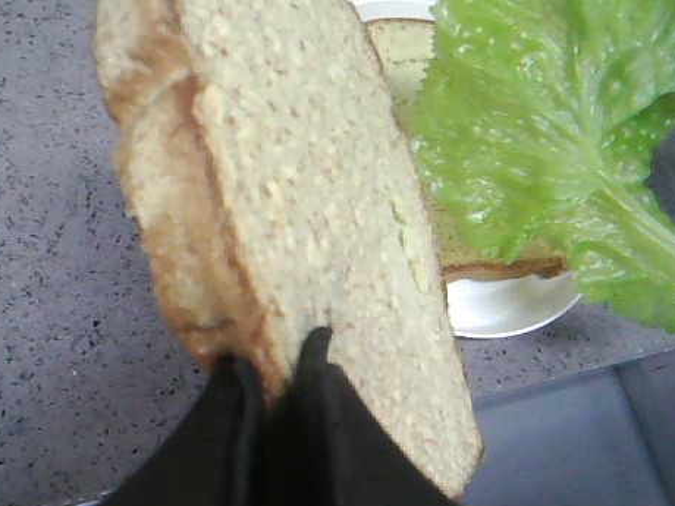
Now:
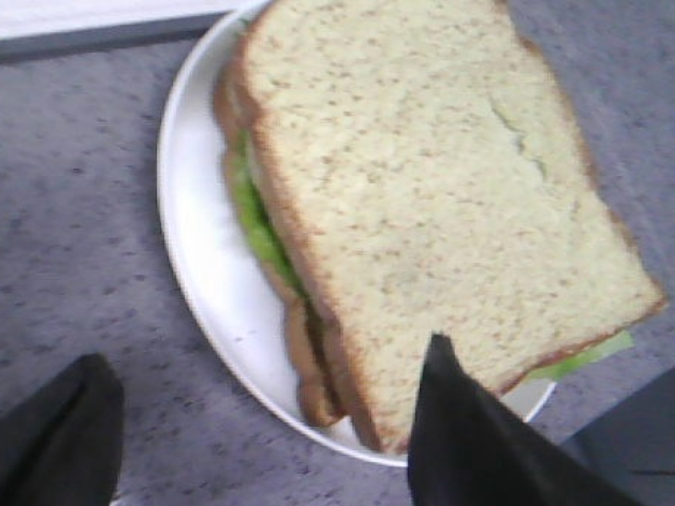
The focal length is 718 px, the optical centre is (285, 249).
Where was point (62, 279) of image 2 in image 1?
hidden
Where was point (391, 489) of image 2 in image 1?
hidden
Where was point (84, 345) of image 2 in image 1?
hidden
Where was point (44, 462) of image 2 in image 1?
on the gripper
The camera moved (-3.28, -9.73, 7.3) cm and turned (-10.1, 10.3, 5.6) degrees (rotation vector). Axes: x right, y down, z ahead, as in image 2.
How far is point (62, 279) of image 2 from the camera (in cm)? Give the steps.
Same point in image 1: hidden, so can't triangulate
Depth by eye ≈ 22.7 cm
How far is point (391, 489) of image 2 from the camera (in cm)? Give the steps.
Same point in image 1: hidden, so can't triangulate
Depth by eye ≈ 26.1 cm
